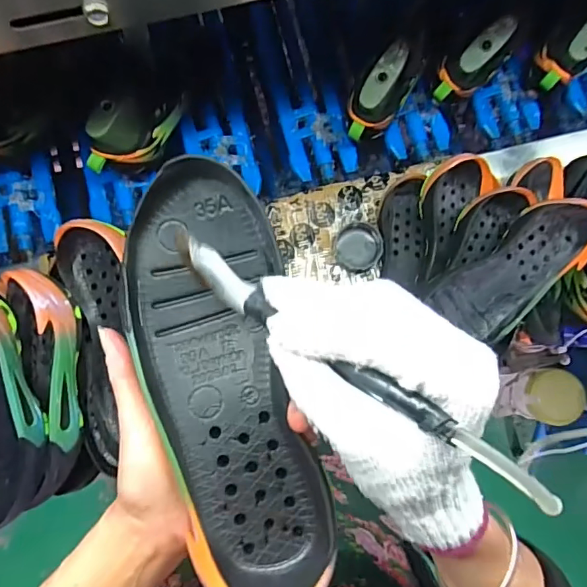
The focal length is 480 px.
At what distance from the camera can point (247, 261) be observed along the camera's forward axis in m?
0.293

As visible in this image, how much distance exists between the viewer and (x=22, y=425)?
1.562 ft

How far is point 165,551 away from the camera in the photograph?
0.929 ft

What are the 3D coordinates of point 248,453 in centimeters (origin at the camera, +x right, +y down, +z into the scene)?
(-2.6, 9.2, 27.7)

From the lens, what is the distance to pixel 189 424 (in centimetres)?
27.6

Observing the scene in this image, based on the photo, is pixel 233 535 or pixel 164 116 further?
pixel 164 116

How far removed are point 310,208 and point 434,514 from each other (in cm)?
46.4

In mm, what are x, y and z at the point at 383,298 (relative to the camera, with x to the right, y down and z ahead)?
(44, 3, 238)

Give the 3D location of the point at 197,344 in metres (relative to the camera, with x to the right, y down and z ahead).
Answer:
(-0.057, 0.031, 0.290)

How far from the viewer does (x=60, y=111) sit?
0.644 meters

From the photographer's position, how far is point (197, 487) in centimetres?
27.0

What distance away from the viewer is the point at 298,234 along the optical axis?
63.2 cm

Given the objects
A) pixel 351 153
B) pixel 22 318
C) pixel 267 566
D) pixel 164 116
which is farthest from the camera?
pixel 351 153

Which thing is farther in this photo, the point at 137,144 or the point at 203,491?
the point at 137,144

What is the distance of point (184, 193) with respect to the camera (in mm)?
287

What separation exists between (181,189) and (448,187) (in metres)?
0.394

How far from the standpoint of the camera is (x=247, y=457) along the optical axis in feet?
0.908

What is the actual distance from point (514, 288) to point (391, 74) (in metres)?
0.292

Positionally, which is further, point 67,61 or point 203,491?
point 67,61

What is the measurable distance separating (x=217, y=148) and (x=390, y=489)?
1.851 feet

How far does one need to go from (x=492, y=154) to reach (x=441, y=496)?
58.9 centimetres

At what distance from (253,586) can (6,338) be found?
367 millimetres

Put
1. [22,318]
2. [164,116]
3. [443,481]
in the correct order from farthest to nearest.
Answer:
[164,116] → [22,318] → [443,481]
